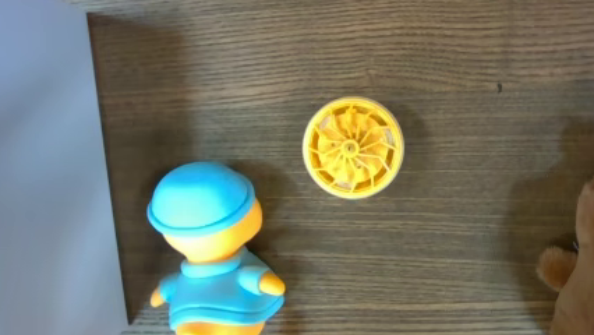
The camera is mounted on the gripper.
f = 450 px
If this photo were flipped left-to-right, on which side would the blue hat appear, left or right?
(A) left
(B) right
B
In a mirror-image copy of this picture, where would the yellow disc be relative to the blue hat: left or right?
(A) left
(B) right
A
If you slide a card upward over the picture from the bottom, which of the blue hat or the yellow disc disappears later?
(A) the blue hat
(B) the yellow disc
B
